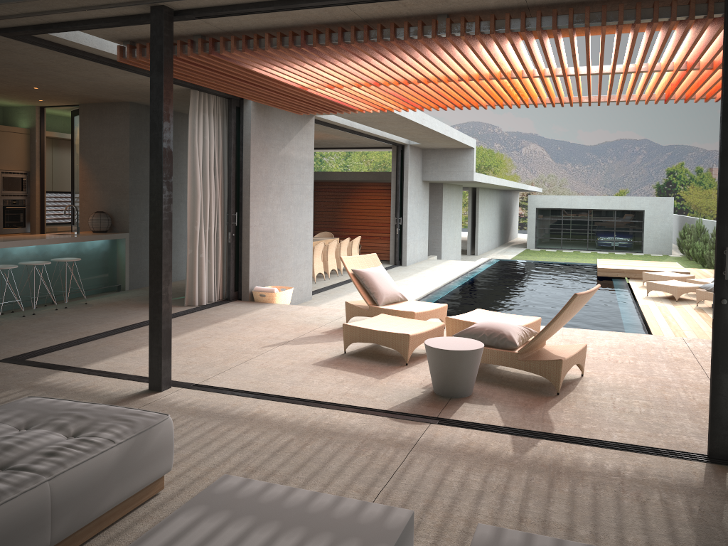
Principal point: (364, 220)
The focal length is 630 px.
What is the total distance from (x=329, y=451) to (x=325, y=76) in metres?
3.95

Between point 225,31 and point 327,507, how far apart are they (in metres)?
4.18

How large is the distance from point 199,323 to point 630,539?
564cm

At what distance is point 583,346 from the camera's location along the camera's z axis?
5.46 metres

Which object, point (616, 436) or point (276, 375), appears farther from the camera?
point (276, 375)

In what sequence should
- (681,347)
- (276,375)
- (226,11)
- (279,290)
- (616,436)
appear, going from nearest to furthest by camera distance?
1. (616,436)
2. (226,11)
3. (276,375)
4. (681,347)
5. (279,290)

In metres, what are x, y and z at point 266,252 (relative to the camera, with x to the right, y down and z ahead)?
(-1.49, 0.49, 9.62)

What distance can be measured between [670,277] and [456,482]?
1148 cm

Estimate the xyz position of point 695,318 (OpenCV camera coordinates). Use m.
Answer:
(5.31, 1.57, 10.06)

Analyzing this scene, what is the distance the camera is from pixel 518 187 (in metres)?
28.3

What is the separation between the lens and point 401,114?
1090 centimetres

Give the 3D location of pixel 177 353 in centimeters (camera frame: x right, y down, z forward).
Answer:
(-181, 129, 609)

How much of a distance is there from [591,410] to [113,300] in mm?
6770

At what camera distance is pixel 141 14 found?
16.3ft

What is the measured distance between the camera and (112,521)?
9.44 ft

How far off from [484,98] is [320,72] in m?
2.34

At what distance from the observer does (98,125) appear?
1001cm

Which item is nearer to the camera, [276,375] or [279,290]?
[276,375]

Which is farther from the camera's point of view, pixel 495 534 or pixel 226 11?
pixel 226 11

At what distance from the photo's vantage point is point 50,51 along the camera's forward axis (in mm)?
6380

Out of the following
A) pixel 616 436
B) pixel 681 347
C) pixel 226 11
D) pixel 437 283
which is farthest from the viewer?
pixel 437 283

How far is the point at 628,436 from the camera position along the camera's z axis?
4154 mm

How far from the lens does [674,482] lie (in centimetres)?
343
